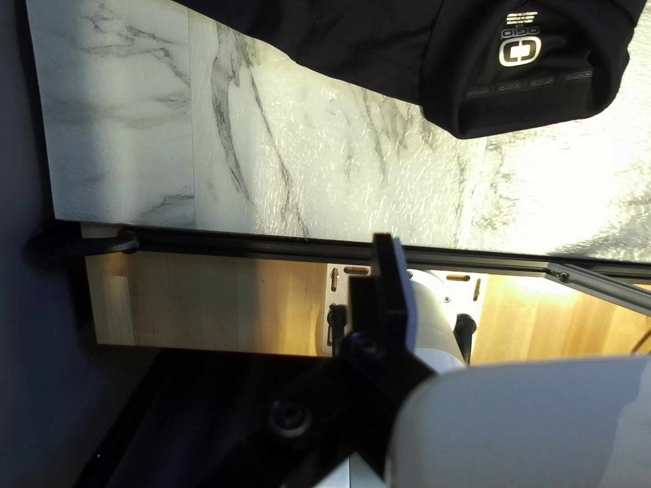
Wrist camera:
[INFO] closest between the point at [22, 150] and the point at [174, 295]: The point at [22, 150]
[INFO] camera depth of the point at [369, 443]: 4 inches
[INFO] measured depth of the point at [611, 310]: 22 inches
